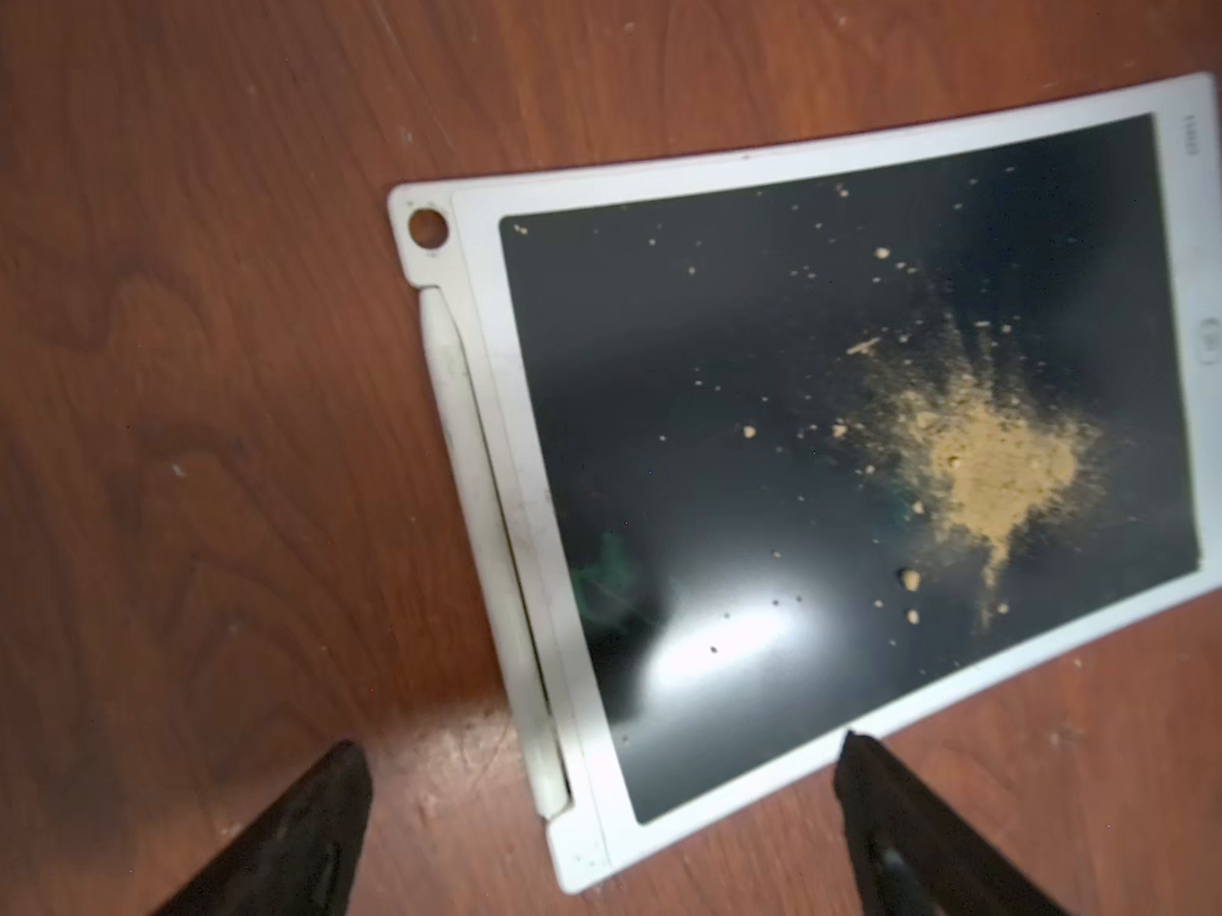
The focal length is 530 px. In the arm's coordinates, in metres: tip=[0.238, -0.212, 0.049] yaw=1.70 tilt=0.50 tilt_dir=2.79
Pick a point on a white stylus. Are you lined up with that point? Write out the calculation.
White stylus: pixel (485, 543)
Where the gripper would land: (570, 672)
Gap right in the image ~ -0.020 m
Gap up in the image ~ 0.031 m
Image right, in the arm's axes = (cos(yaw), sin(yaw)) = (cos(1.70), sin(1.70)) = (-0.129, 0.992)
Image up, in the arm's axes = (-sin(yaw), cos(yaw)) = (-0.992, -0.129)
Move = gap right * image right + gap up * image up = -0.020 * (-0.129, 0.992) + 0.031 * (-0.992, -0.129) = (-0.028, -0.024) m
Goal = tip + move = (0.238, -0.212) + (-0.028, -0.024) = (0.210, -0.236) m
Distance to move = sqrt((-0.028)**2 + (-0.024)**2) = 0.037 m
Lined up (within 0.02 m)? 0.037 >= 0.02, so no
